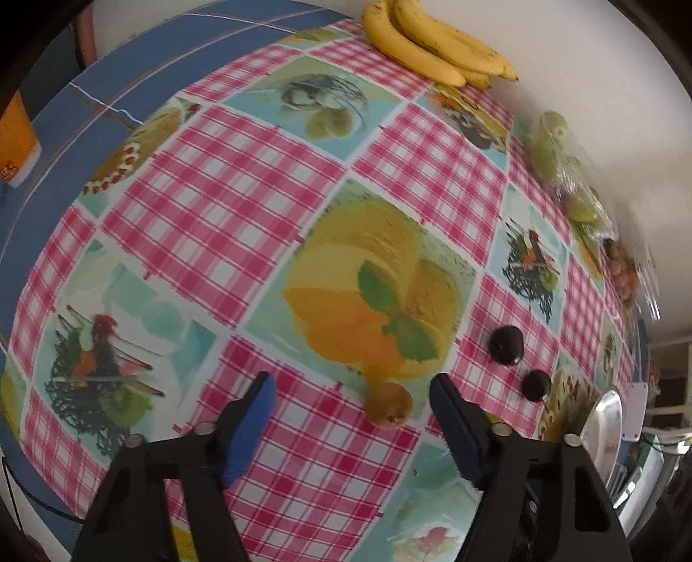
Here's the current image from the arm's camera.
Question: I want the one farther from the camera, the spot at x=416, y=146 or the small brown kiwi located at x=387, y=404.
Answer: Probably the spot at x=416, y=146.

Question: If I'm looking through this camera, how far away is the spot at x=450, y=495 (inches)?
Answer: I'd say 6 inches.

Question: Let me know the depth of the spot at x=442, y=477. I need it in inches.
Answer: Somewhere near 6 inches.

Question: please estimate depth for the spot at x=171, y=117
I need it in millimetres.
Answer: It's roughly 129 millimetres from the lens.

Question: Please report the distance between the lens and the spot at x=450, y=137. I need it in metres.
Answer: Somewhere near 0.20 metres.

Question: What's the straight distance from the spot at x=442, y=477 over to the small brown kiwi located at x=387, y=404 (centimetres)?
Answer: Straight line: 8 centimetres.

